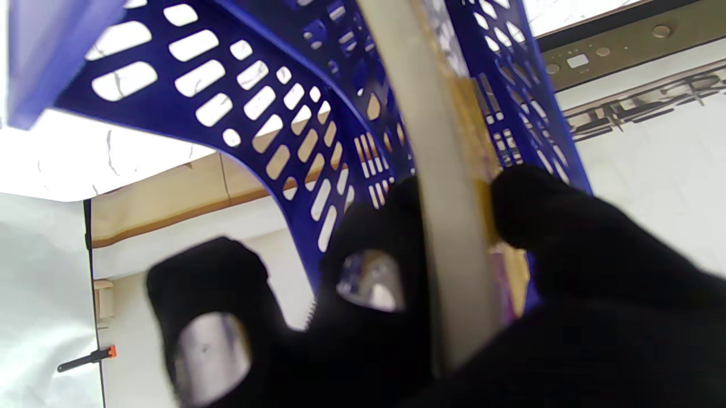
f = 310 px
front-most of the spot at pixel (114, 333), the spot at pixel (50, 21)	spot at pixel (50, 21)
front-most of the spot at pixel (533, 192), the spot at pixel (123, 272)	spot at pixel (533, 192)
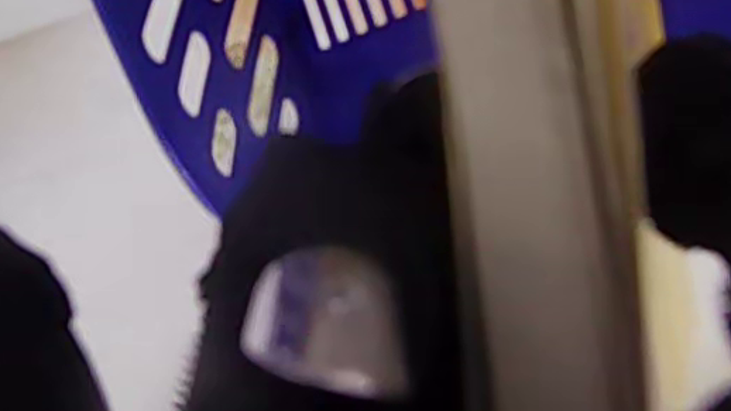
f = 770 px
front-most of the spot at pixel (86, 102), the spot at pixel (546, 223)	spot at pixel (546, 223)
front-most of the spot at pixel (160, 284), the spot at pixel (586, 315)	spot at pixel (586, 315)
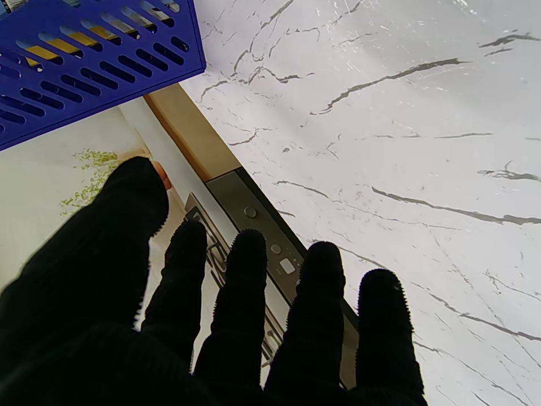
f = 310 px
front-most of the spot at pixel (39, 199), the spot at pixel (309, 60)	spot at pixel (309, 60)
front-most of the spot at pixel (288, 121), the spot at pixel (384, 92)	spot at pixel (384, 92)
